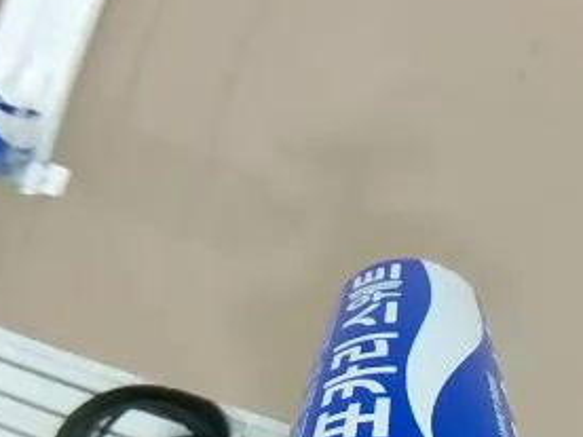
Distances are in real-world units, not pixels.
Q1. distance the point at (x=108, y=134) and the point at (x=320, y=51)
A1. 0.142 m

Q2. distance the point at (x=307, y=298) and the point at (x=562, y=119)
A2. 0.199 m

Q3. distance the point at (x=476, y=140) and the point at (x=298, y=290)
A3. 0.145 m

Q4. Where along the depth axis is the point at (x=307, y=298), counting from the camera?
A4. 0.480 m

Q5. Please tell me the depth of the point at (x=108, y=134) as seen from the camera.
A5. 0.481 m

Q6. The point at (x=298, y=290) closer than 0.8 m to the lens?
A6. yes

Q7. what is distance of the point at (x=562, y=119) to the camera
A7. 0.465 m

